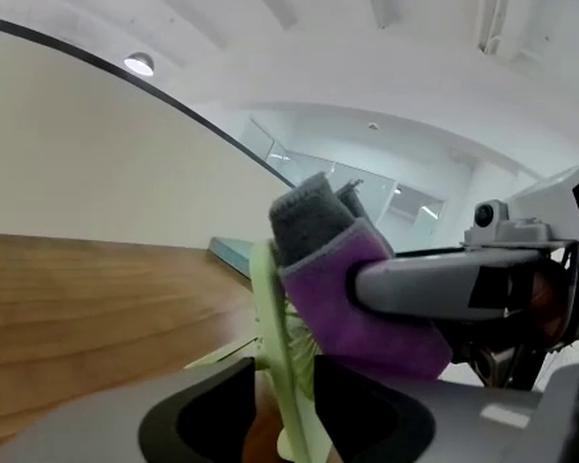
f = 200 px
How far apart are the cloth located at x=363, y=317 and point x=338, y=118 in real space, point to point? No need to be exact.
I get 269 cm.
what's the gap in depth from the cloth located at x=363, y=317 to point x=210, y=309
No need to be exact.
I'd say 15 cm.
Does the fan located at x=273, y=322 sit beyond the 6 cm mark from the camera?
Yep.
Figure out whether point x=377, y=173 or point x=201, y=249 is nearer the camera.
Point x=201, y=249 is closer.
How much distance separates the camera from point x=338, y=118? No need to be exact.
Depth: 229 cm.
How far is point x=263, y=421 from me, looking through this camera? No need to be exact.
It's 11 cm away.
